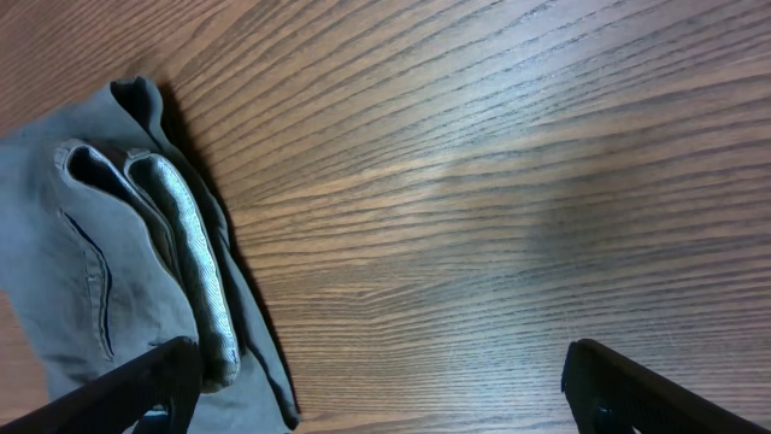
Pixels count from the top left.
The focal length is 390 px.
1. Find: distance between gripper tips and the grey cloth at (105, 254). (Unit: centimetres)
27.9
